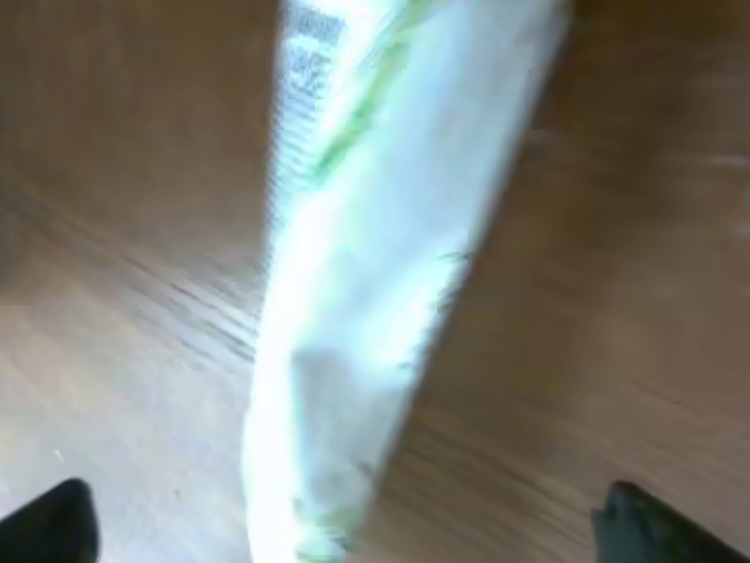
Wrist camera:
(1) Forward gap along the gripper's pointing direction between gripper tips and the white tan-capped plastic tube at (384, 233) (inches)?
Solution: About 1.6 in.
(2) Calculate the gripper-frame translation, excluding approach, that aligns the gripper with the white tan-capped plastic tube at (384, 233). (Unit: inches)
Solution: Right by 0.3 in, up by 1.2 in.
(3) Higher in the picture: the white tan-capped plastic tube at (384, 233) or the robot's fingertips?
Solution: The white tan-capped plastic tube at (384, 233).
